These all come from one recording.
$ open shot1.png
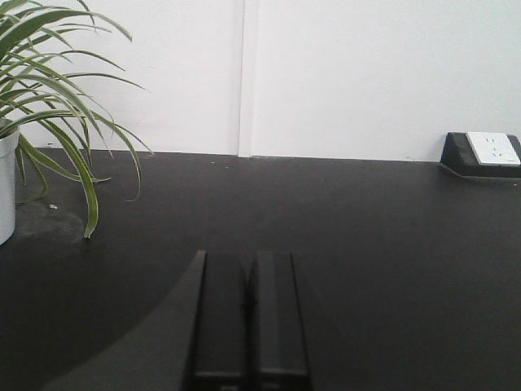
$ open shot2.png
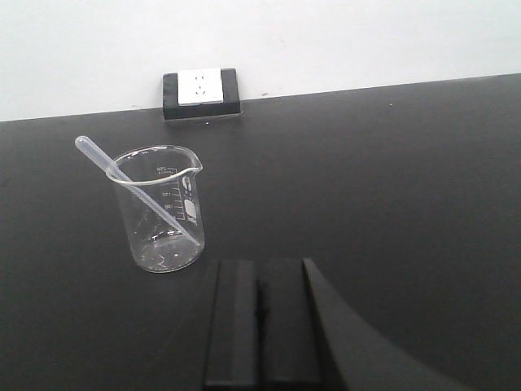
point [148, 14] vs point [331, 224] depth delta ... 0.340 metres
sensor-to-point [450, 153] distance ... 0.568 metres
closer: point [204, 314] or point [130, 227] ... Point [204, 314]
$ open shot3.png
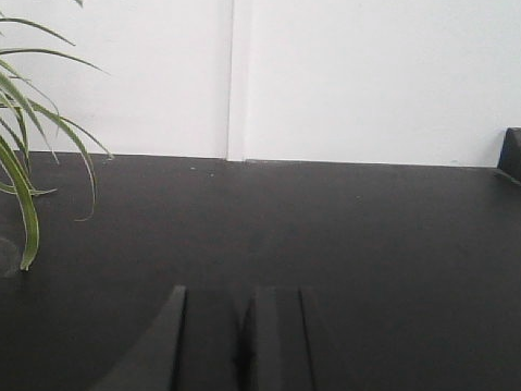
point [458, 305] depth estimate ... 0.483 metres
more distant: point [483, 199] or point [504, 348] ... Point [483, 199]
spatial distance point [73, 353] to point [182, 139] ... 0.500 metres
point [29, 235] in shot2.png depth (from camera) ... 0.453 metres
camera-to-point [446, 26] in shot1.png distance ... 0.799 metres
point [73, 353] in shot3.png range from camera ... 0.384 metres
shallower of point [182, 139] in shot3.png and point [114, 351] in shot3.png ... Point [114, 351] in shot3.png
